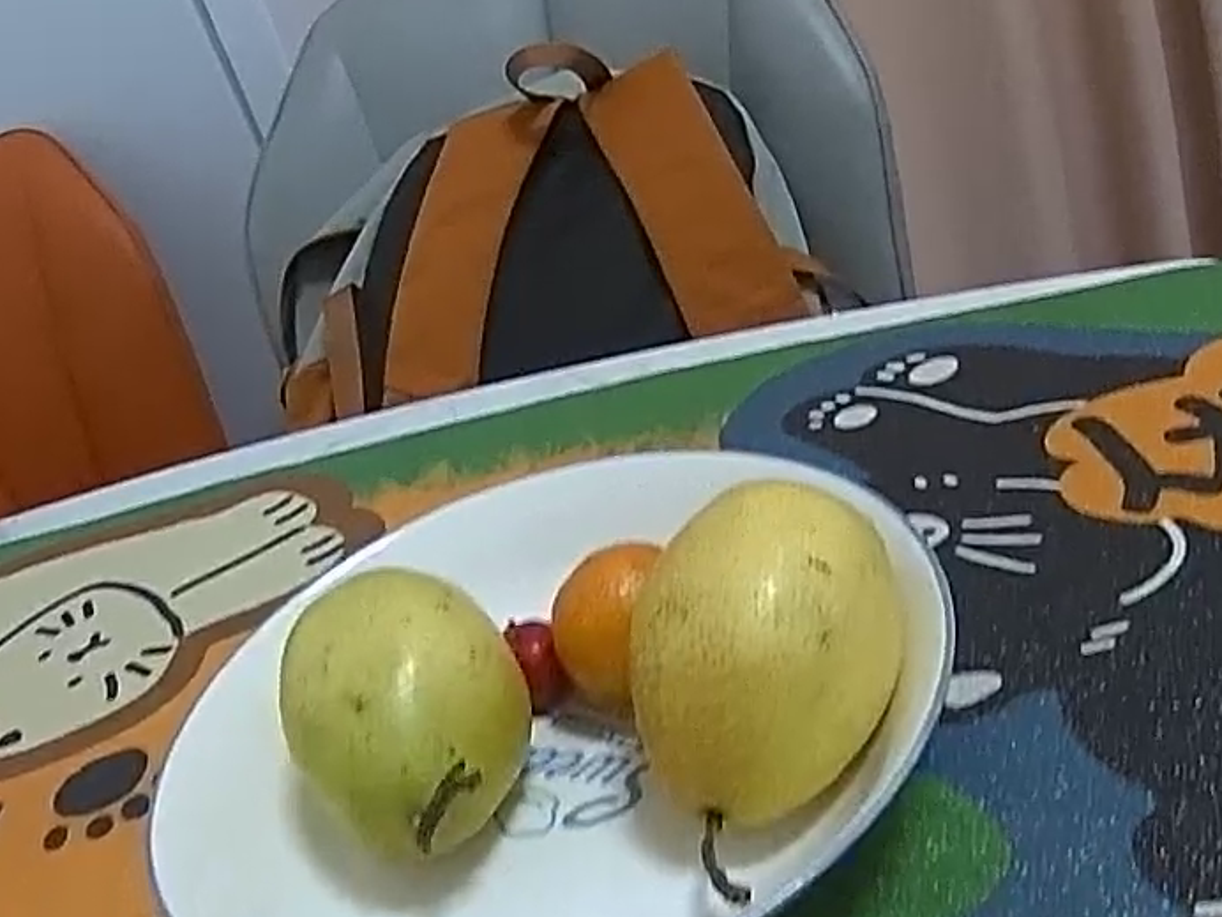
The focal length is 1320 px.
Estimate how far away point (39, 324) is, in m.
1.102
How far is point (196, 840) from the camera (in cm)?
32.5
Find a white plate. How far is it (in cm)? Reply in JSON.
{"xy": [569, 907], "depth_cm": 30.6}
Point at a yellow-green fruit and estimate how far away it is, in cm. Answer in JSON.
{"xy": [403, 698], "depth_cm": 30.6}
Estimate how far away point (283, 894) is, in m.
0.321
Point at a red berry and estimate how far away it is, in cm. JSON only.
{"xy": [530, 644], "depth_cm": 35.4}
